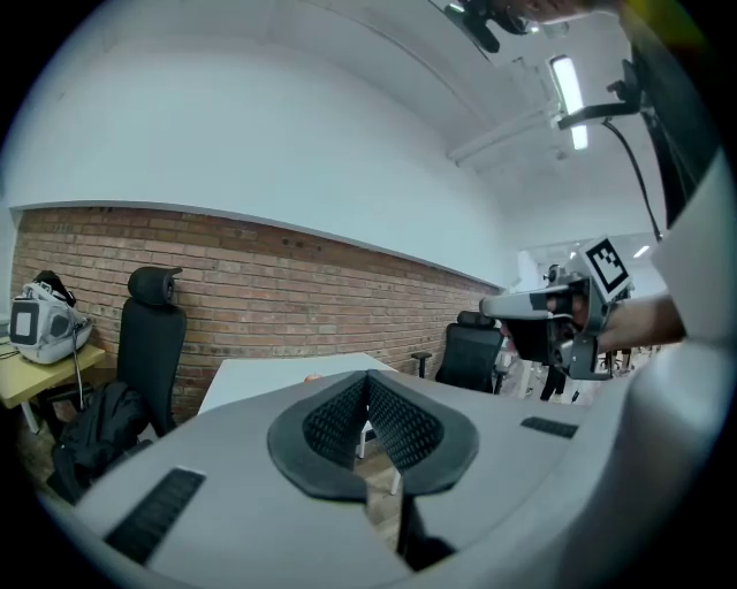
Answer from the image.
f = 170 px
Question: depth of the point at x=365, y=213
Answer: 93.7 centimetres.

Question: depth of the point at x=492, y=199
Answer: 236.5 centimetres.

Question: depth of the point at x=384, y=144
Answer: 103.5 centimetres.

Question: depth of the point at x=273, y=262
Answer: 79.0 centimetres.

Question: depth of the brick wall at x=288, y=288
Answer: 83.1 centimetres.

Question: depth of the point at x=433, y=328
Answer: 149.6 centimetres.

